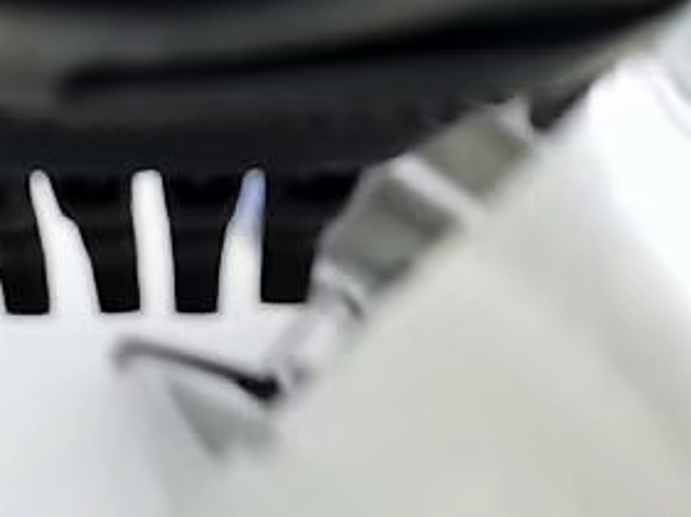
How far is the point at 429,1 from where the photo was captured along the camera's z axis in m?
0.060

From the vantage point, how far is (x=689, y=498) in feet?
0.858

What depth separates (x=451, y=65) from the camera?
2.55 inches

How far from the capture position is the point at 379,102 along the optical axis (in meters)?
0.068

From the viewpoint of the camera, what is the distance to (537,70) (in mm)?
67

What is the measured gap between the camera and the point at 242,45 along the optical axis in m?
0.059

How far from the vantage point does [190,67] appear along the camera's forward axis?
0.197ft

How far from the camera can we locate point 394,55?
0.063 metres
